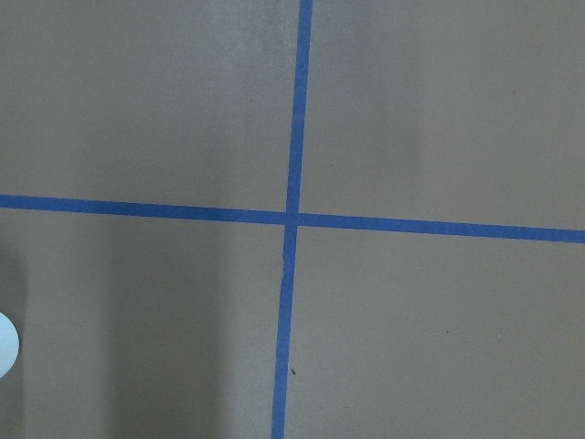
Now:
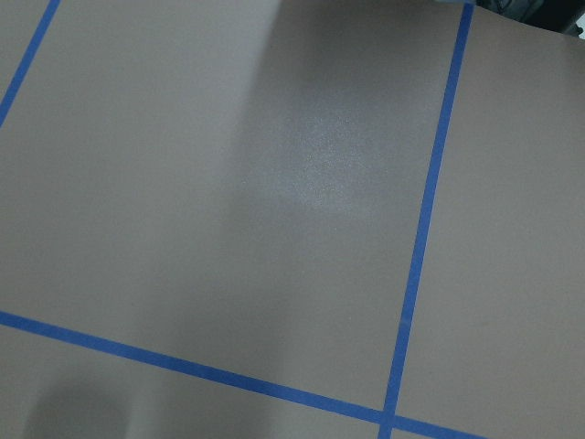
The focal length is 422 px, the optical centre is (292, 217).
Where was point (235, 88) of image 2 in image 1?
out of view
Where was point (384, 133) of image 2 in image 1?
out of view
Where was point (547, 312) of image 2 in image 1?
[451, 81]
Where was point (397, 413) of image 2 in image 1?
[300, 212]
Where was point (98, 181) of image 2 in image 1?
out of view
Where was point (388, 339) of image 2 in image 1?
[281, 140]
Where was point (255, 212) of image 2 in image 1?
[111, 27]
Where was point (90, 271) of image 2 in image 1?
out of view
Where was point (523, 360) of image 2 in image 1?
[427, 136]
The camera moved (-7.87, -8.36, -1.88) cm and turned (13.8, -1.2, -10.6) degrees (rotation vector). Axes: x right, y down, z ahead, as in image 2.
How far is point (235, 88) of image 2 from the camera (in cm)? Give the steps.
Same point in image 1: out of view, so can't triangulate
Depth ≈ 40.2 cm
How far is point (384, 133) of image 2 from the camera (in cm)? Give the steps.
Same point in image 1: out of view, so can't triangulate
Depth ≈ 40.0 cm
